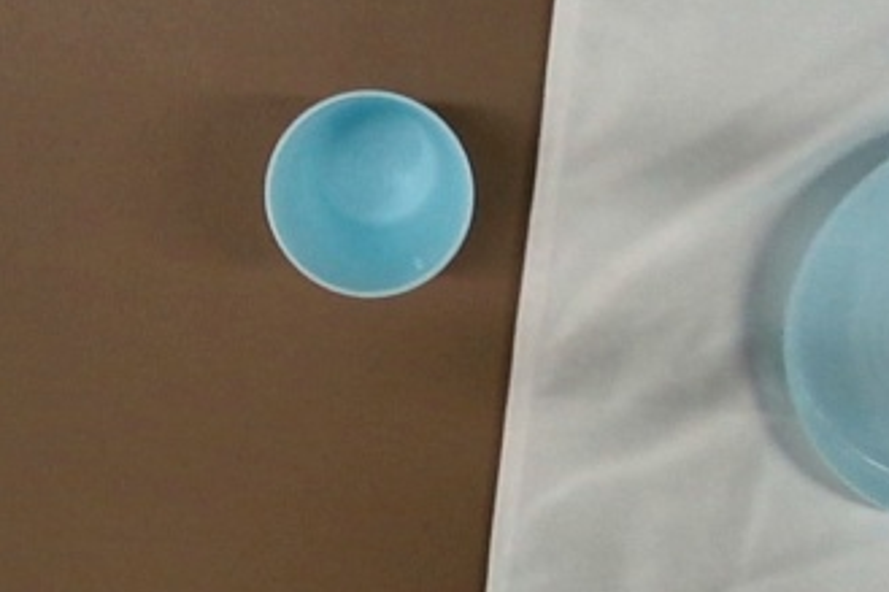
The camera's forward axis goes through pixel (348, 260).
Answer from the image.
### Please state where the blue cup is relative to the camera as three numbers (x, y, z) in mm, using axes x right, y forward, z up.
10, 455, 29

